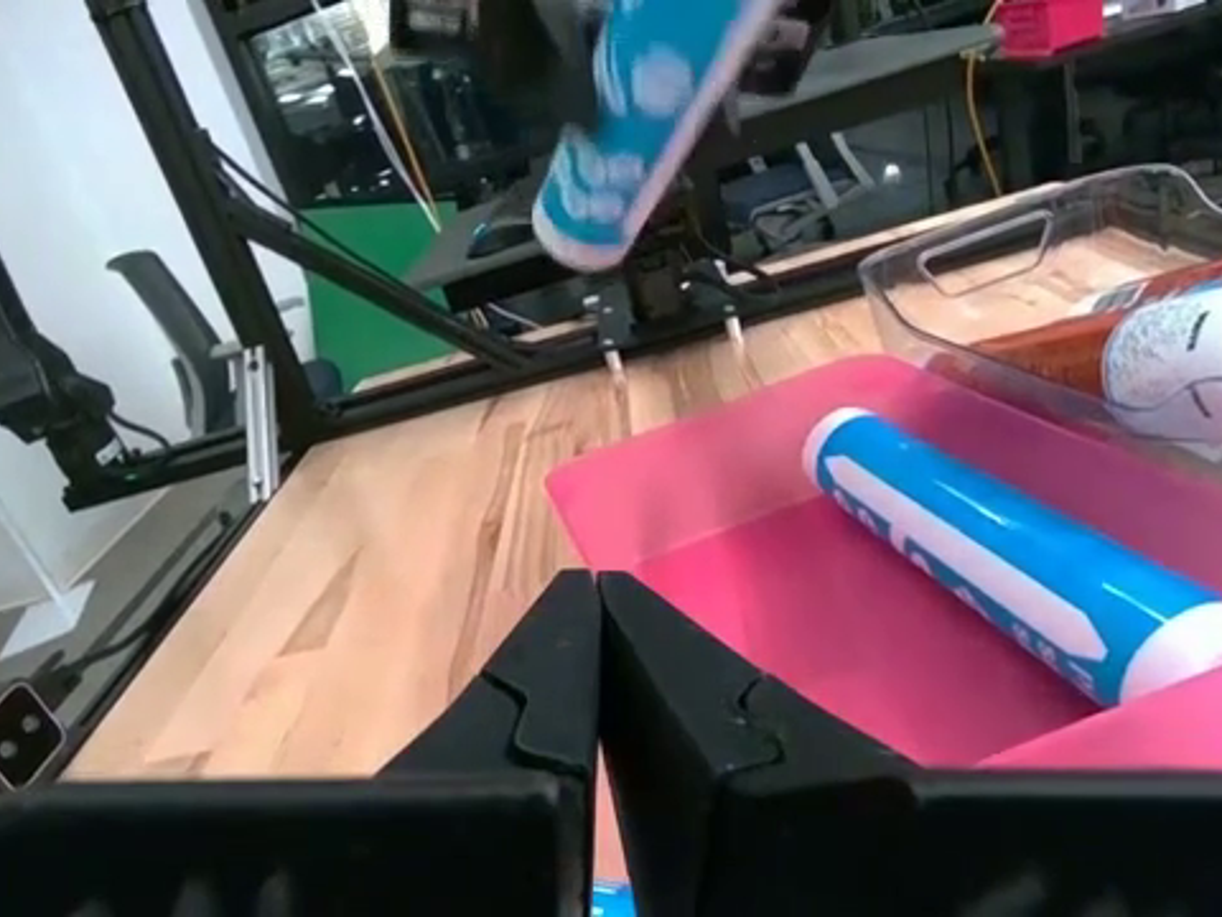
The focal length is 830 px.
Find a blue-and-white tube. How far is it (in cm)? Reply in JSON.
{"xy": [1103, 612], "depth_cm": 23.6}
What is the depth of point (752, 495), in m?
0.438
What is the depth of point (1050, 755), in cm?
19.2
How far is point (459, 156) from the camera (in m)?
3.794
